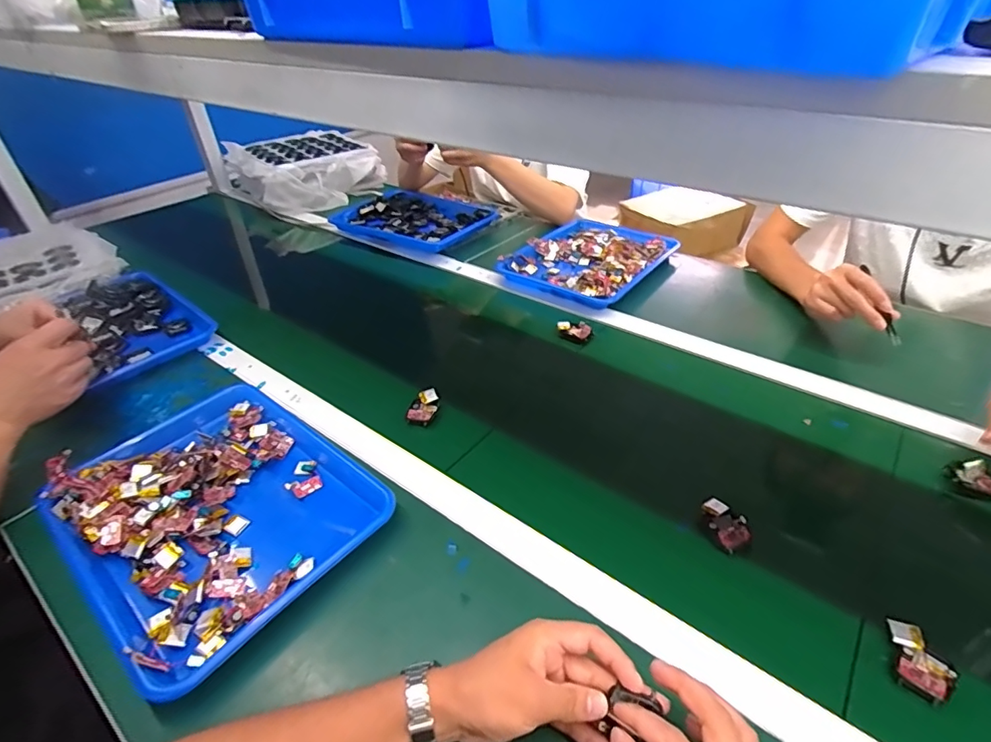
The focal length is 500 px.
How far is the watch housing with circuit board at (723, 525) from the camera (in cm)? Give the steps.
Edges: (711, 497), (737, 551)
Actual size ≈ 6.2 cm
Size in the image = sqrt((737 - 711)^2 + (551 - 497)^2) = 60 px
Depth = focal length * actual size / size in the image = 500 * 6.2 / 60 = 51.7 cm
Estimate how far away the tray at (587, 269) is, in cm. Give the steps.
Edges: (495, 270), (679, 243)
Actual size ≈ 36.4 cm
Size in the image = sqrt((679 - 495)^2 + (270 - 243)^2) = 186 px
Depth = focal length * actual size / size in the image = 500 * 36.4 / 186 = 97.8 cm
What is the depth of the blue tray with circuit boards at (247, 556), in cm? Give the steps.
Edges: (134, 686), (375, 477)
Actual size ≈ 34.4 cm
Size in the image = sqrt((375 - 134)^2 + (686 - 477)^2) = 319 px
Depth = focal length * actual size / size in the image = 500 * 34.4 / 319 = 53.9 cm
